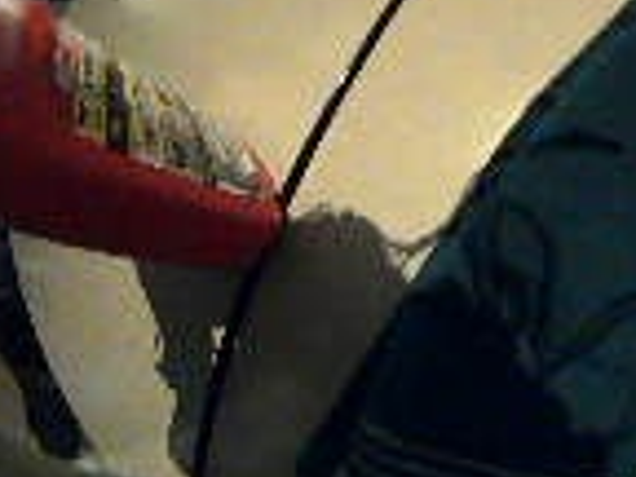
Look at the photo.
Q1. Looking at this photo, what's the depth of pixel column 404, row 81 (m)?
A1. about 0.156 m

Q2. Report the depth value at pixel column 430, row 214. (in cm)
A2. about 14.3 cm

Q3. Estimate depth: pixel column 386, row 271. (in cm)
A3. about 15.2 cm

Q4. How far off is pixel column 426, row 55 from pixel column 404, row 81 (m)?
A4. about 0.020 m

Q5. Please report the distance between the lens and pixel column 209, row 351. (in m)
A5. about 0.200 m

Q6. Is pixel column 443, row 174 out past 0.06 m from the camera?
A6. yes

